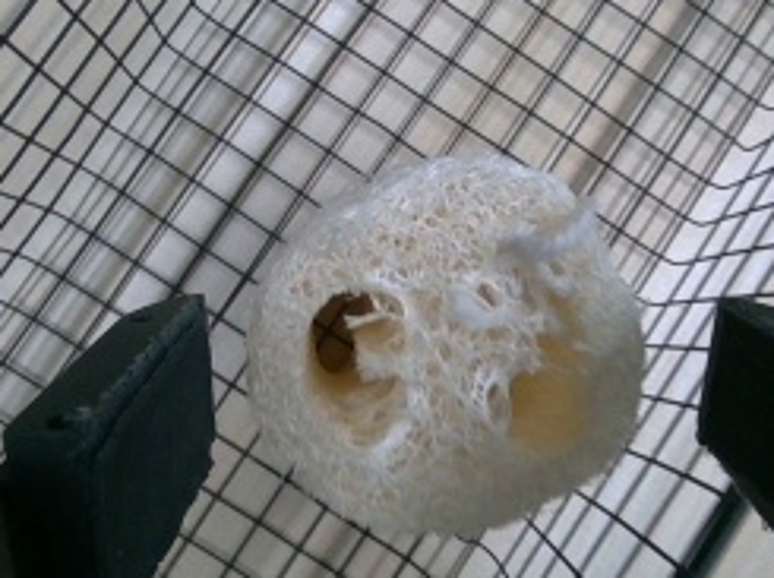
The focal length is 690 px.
Would a 30 mm slot accommodate the loofah sponge at 447,345 widthwise? Return JSON.
Answer:
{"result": false}
camera to the loofah sponge at 447,345 distance pls
Answer in mm. Return JSON.
Answer:
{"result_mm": 103}
